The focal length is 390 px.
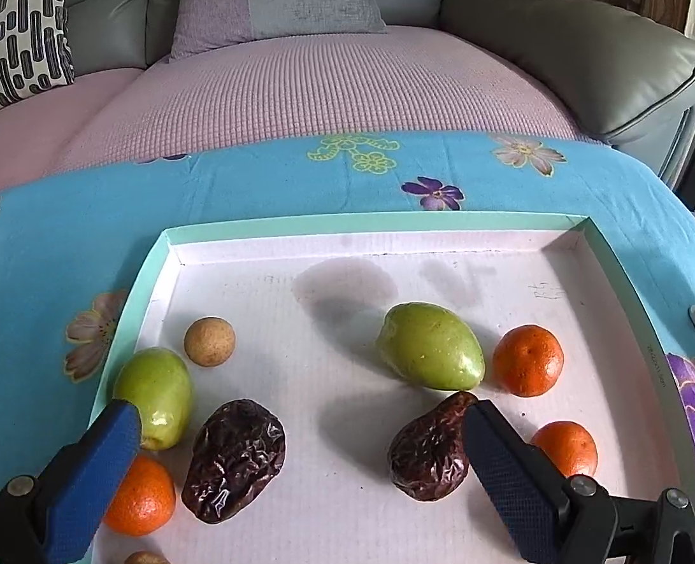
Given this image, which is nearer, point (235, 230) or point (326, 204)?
point (235, 230)

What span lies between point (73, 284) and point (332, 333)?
19.8cm

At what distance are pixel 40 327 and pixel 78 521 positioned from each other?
0.224 meters

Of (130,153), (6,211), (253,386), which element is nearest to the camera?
(253,386)

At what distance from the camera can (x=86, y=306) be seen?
0.226 m

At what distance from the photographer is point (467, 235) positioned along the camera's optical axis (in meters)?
0.245

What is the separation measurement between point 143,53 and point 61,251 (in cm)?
77.5

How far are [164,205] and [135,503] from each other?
0.239 metres

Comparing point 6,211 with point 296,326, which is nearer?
point 296,326

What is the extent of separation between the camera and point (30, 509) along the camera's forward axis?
1.86 inches

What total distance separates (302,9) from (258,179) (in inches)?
19.29

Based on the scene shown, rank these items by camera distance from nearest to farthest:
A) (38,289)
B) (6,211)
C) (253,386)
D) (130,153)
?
(253,386)
(38,289)
(6,211)
(130,153)

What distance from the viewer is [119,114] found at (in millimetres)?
445

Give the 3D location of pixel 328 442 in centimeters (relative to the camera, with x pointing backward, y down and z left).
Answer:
(-17.1, 7.5, 0.8)

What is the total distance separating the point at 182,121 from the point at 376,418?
404 millimetres

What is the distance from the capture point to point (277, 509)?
0.488 feet

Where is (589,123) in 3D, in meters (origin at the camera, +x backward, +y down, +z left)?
(-0.423, -0.211, -0.333)

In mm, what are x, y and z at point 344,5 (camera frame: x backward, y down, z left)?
(-585, -506, -12)

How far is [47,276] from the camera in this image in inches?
9.55

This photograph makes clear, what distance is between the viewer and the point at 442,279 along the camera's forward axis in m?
0.237

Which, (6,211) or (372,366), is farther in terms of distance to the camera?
(6,211)

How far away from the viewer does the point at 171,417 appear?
15.1 cm

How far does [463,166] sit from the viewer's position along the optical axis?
32.3cm
